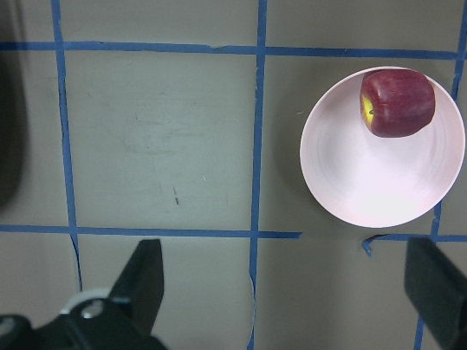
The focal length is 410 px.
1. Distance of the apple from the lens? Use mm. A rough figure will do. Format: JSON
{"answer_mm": 416}
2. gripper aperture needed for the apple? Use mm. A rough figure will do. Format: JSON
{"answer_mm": 77}
